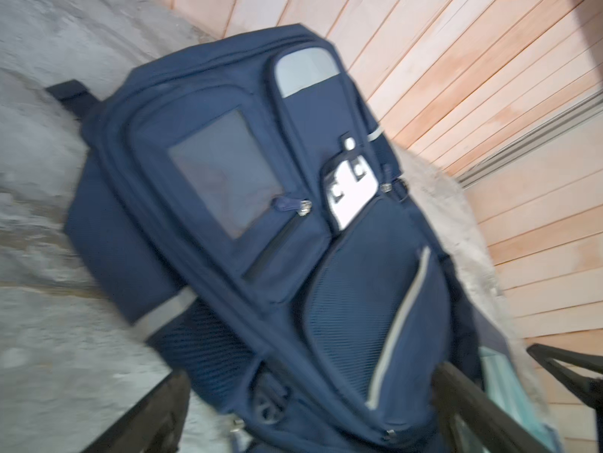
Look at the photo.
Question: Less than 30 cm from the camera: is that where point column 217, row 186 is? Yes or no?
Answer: yes

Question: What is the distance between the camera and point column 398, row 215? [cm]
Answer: 34.3 cm

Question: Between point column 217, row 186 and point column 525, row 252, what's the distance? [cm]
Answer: 82.8 cm

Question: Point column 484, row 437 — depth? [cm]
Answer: 6.4 cm

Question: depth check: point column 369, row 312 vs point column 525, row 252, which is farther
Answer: point column 525, row 252

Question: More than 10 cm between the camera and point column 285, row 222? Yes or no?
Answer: yes

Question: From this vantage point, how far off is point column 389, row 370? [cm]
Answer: 22.2 cm

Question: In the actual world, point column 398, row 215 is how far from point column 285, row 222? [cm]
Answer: 19.3 cm

